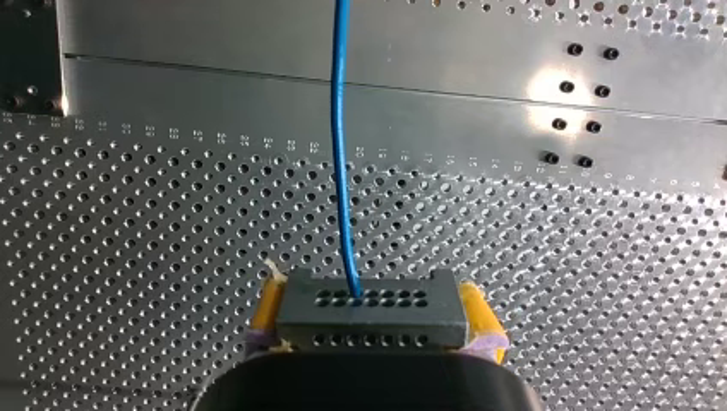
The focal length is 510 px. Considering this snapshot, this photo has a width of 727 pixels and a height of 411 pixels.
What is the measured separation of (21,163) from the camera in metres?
0.449

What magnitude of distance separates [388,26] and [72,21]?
0.829 ft

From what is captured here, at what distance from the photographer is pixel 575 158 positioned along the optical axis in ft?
1.479

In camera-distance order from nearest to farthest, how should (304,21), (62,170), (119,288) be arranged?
(304,21)
(62,170)
(119,288)

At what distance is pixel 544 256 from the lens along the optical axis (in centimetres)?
47.9

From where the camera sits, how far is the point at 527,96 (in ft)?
1.425

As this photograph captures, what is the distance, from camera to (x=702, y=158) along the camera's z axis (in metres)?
0.452

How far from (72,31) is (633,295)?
0.543m

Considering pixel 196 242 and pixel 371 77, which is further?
pixel 196 242

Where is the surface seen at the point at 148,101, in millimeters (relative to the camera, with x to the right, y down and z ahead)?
(-182, -99, 434)

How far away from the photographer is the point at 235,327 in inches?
19.73

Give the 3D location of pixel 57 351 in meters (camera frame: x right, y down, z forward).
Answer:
(-0.301, 0.129, 0.507)

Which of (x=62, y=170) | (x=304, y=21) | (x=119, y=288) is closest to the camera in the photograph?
(x=304, y=21)

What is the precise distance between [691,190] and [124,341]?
545 millimetres

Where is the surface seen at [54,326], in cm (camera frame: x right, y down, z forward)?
(-29.9, 10.2, 49.8)

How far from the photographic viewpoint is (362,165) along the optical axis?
0.452 meters

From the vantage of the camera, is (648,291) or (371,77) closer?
(371,77)

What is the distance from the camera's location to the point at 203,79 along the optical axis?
0.429 metres

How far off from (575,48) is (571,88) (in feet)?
0.102

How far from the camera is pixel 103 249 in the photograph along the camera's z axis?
47.4cm

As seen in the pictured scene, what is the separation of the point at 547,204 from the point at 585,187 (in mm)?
35

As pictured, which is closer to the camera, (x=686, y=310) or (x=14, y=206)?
(x=14, y=206)

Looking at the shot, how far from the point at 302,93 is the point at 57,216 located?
24.8 cm
